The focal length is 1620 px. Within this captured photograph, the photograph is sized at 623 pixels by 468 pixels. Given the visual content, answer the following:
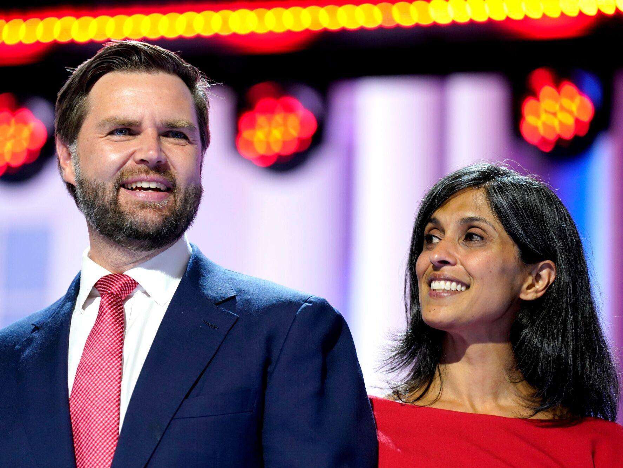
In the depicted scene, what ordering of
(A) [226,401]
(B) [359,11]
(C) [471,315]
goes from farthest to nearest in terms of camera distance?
(B) [359,11] → (C) [471,315] → (A) [226,401]

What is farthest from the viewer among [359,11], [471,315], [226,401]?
[359,11]

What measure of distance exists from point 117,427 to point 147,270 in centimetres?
46

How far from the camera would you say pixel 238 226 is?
6.36 metres

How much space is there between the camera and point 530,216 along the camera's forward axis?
404 centimetres

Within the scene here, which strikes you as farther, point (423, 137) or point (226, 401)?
point (423, 137)

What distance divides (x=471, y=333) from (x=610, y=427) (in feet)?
1.41

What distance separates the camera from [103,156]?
3489mm

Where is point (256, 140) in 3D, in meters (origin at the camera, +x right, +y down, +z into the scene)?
(-0.22, -0.37, 6.42)

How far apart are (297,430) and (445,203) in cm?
125

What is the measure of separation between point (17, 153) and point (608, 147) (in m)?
2.46

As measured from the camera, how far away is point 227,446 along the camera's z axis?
3.06 m

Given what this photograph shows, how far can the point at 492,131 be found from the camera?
20.1 feet

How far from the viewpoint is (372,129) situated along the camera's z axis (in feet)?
20.6

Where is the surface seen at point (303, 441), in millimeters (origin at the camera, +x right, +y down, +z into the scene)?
(-16, 391, 3047)

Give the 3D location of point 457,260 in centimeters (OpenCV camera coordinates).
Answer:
(35, 6, 392)

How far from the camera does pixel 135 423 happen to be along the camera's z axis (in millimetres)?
3060

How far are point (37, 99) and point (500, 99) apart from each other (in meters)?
1.95

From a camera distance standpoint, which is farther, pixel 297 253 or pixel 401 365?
pixel 297 253

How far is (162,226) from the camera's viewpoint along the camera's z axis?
11.3ft

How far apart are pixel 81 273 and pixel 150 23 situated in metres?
2.66

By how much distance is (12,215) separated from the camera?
6699 mm

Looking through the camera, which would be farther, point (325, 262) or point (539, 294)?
point (325, 262)
